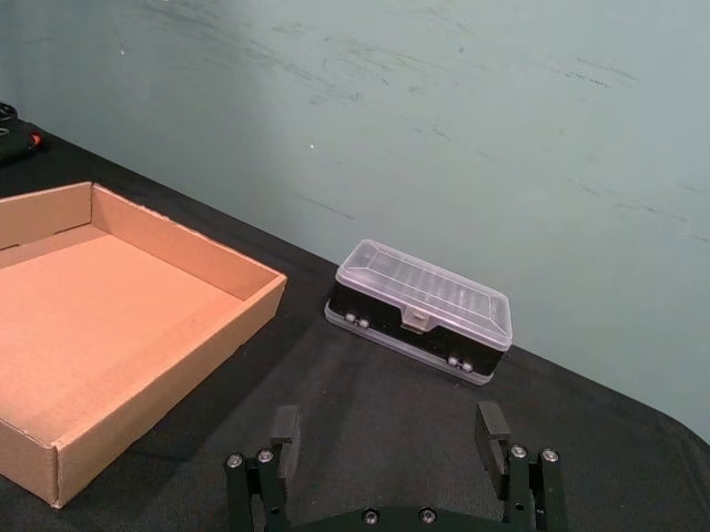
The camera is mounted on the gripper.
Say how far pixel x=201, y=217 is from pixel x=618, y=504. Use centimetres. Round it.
45

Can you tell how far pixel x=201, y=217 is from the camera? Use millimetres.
475

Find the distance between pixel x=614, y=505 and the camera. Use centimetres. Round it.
30

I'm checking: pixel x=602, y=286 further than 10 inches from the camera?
Yes.

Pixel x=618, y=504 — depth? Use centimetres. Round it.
31

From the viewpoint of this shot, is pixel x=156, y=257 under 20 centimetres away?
No.

